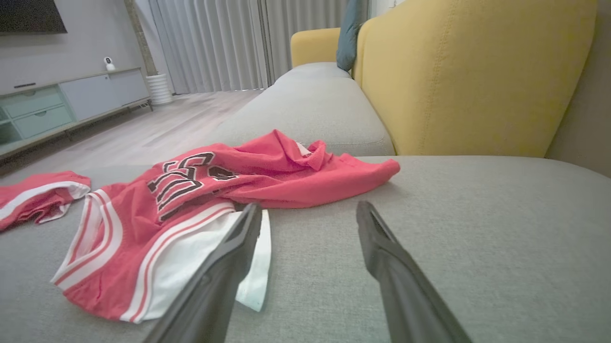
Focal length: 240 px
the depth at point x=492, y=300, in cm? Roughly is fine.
Around 18 cm.
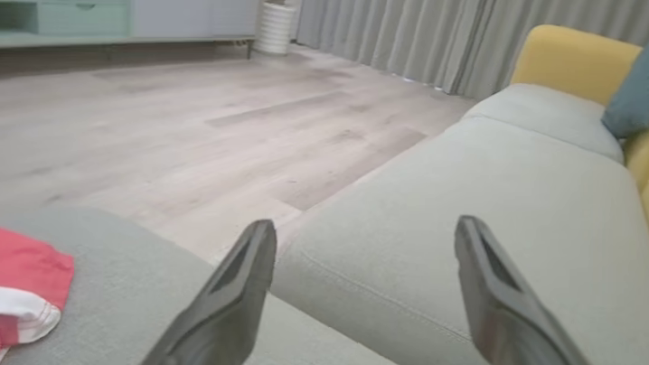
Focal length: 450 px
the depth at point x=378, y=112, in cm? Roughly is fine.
Around 260 cm.
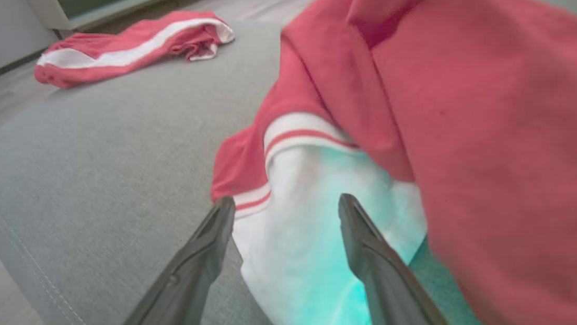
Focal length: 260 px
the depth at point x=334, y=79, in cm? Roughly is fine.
Around 13 cm.
